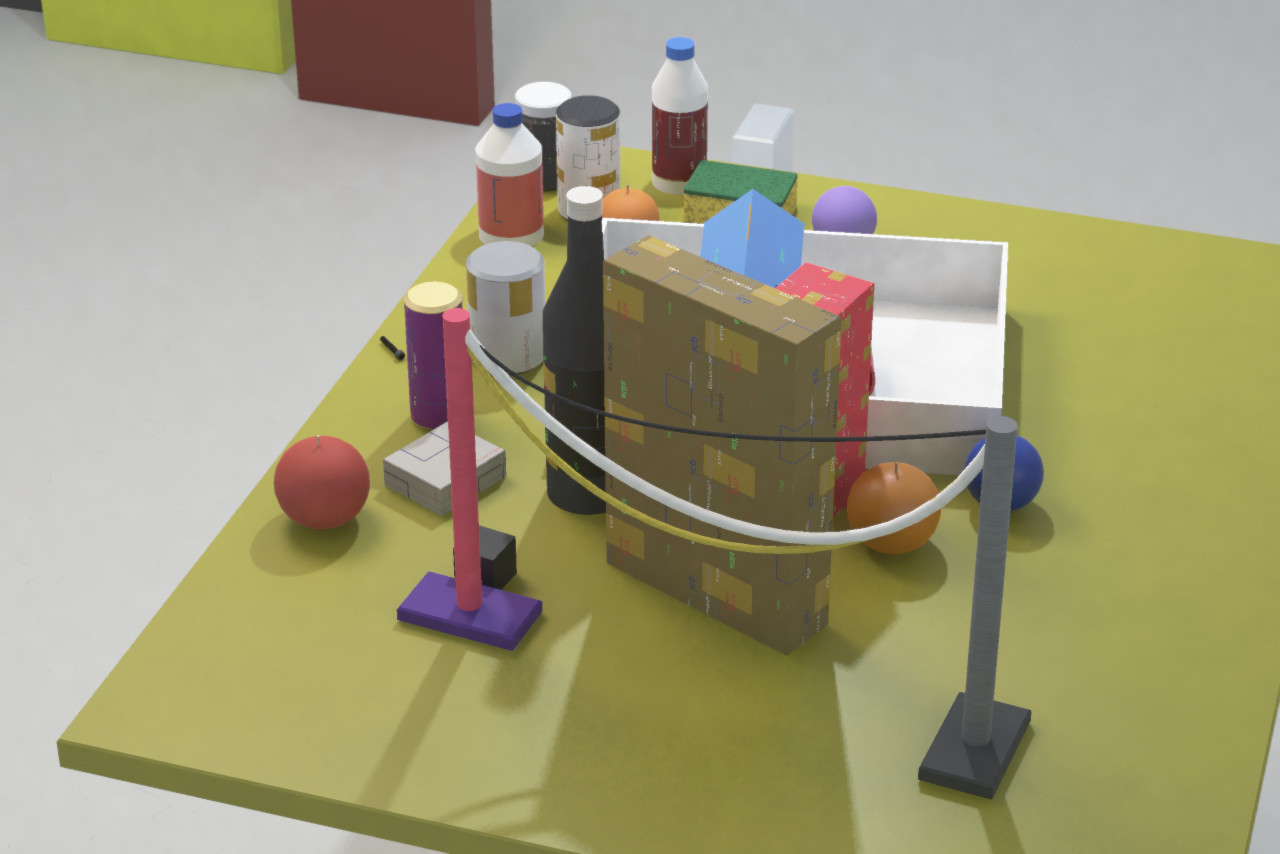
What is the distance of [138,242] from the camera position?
4464 mm

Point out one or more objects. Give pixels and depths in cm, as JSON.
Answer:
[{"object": "bottle", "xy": [577, 355], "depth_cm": 234.6}]

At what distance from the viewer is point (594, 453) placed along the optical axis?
2162 mm

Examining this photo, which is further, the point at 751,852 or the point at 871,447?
the point at 871,447

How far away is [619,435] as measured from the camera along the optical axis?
2.289 metres

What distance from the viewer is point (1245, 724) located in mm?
2192

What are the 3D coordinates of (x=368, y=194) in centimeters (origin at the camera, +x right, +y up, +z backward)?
(-45.4, 38.9, -459.8)

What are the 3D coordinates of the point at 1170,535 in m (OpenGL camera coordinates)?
(0.465, -0.095, -2.408)

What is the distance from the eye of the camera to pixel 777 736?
2181 millimetres

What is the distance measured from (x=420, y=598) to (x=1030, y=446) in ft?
1.811

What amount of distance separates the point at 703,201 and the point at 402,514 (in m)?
0.592

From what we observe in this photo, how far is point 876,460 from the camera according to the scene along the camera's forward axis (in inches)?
98.01

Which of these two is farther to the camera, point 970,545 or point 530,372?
point 530,372

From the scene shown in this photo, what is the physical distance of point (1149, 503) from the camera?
2.449 m

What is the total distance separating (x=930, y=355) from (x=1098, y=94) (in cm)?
237.1

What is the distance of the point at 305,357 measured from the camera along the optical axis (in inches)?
164.06

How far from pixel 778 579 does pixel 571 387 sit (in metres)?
0.269

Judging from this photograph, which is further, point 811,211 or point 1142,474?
point 811,211
